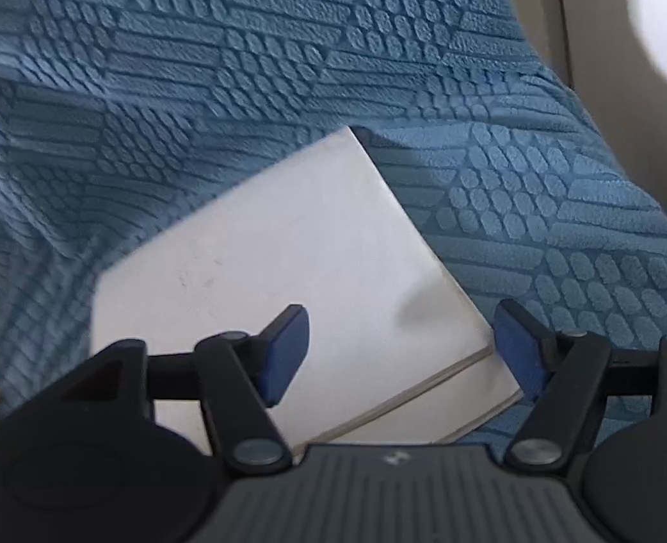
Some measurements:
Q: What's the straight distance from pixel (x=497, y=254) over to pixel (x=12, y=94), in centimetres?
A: Best guess: 26.9 cm.
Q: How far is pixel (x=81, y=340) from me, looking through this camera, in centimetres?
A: It's about 27.8 cm away.
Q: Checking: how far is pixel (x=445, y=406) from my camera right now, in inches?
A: It's 6.1 in away.
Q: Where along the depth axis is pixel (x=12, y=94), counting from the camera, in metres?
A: That's 0.212 m.
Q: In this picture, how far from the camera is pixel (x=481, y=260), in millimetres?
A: That's 184 mm.
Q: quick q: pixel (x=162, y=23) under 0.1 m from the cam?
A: no
